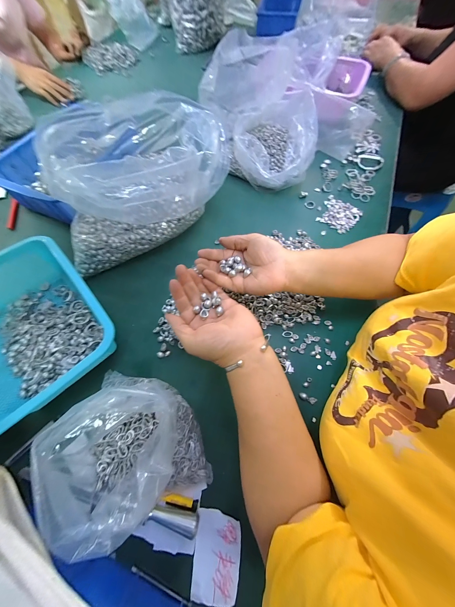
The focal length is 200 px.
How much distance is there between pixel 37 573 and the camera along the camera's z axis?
0.158 metres

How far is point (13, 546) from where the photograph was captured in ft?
0.534

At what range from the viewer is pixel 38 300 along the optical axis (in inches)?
14.51

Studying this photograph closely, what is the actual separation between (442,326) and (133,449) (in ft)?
1.145

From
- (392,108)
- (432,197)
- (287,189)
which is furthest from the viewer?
(432,197)

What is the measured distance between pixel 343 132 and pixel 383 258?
0.481 metres

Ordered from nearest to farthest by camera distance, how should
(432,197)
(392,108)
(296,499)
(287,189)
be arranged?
(296,499)
(287,189)
(392,108)
(432,197)

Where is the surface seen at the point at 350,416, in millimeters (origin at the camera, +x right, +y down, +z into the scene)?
(120, 111, 199)

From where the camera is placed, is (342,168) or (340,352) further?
(342,168)

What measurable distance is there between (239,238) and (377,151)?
0.518 m

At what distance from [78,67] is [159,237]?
2.981 ft

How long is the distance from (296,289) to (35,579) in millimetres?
351

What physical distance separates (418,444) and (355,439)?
0.046m

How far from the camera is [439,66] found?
49.4cm

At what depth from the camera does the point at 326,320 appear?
13.83 inches

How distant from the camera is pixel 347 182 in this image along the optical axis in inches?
19.02

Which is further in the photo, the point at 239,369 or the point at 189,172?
the point at 189,172

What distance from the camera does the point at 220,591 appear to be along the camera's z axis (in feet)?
0.736

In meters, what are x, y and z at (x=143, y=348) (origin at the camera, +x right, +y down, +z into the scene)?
(-0.141, 0.076, 0.341)

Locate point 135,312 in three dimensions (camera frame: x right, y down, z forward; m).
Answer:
(-0.168, 0.017, 0.372)

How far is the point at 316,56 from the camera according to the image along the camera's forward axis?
1.742ft

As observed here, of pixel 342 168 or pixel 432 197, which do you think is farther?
pixel 432 197

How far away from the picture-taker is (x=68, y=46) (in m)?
0.754
